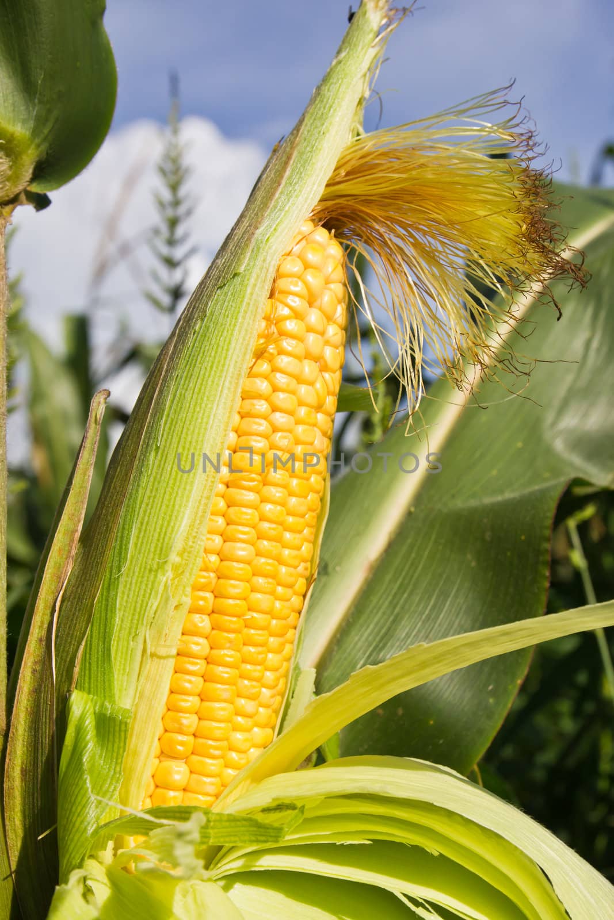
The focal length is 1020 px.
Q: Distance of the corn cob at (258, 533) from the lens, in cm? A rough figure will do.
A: That's 30 cm.
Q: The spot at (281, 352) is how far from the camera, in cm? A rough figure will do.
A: 30 cm from the camera.
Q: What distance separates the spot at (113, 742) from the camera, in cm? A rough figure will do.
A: Maybe 27 cm.
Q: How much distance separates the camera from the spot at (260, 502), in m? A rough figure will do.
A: About 0.30 m from the camera.
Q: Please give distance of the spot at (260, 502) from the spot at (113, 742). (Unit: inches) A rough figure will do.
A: Around 3 in.
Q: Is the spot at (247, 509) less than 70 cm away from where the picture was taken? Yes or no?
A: Yes.
